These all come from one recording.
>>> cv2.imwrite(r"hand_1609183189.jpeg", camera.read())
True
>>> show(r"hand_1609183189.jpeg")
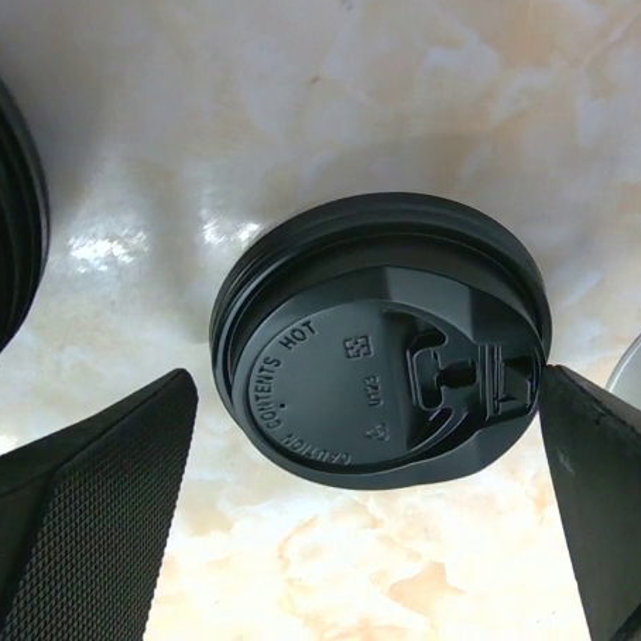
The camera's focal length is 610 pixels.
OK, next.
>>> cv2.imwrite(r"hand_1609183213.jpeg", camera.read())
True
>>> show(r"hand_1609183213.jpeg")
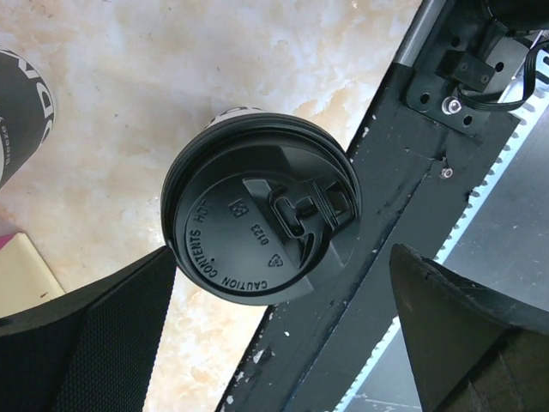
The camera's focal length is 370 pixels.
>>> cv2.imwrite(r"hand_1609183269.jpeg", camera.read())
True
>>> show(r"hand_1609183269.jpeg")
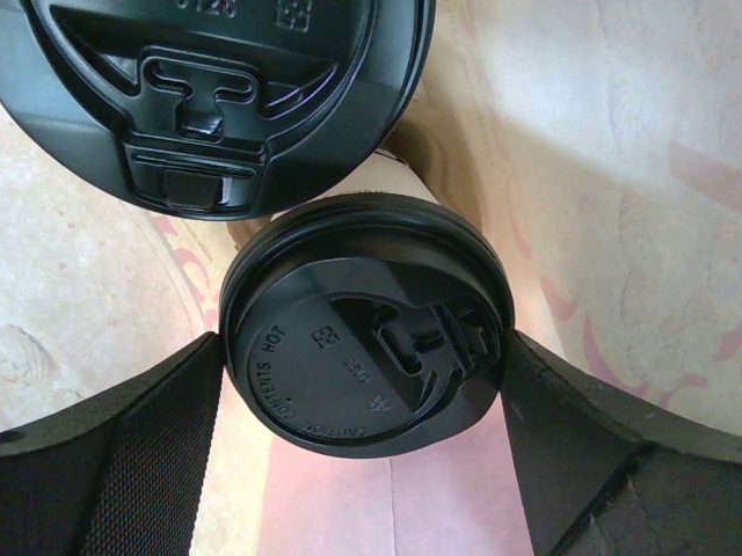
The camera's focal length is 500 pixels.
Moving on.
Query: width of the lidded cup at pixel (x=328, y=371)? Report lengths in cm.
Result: 7.8
